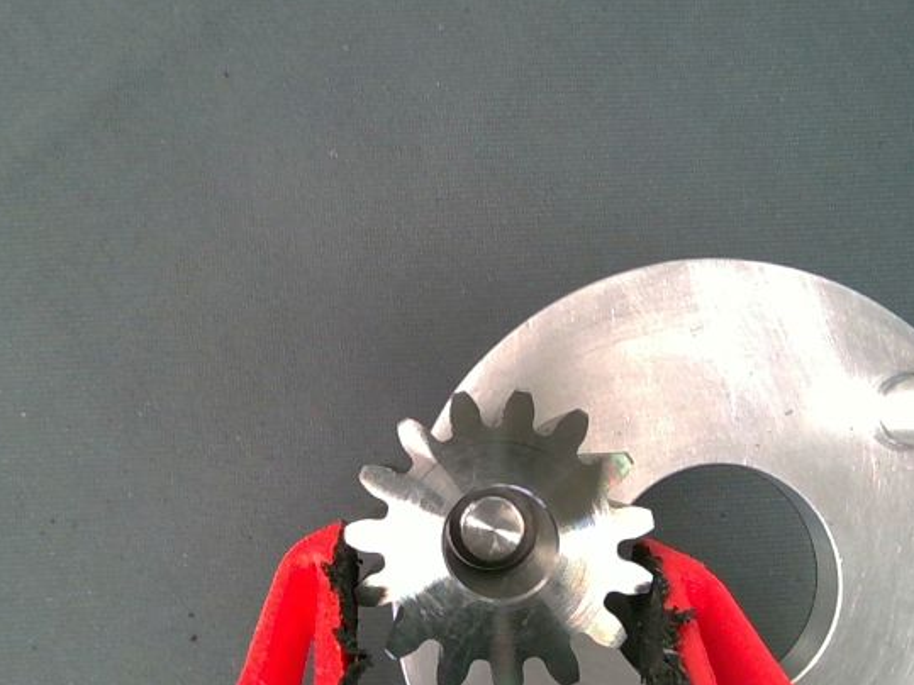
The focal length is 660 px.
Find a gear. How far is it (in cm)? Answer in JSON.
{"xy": [499, 534], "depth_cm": 8.6}
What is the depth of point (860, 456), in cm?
13.5
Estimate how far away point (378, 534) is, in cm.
8.8
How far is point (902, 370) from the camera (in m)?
0.136
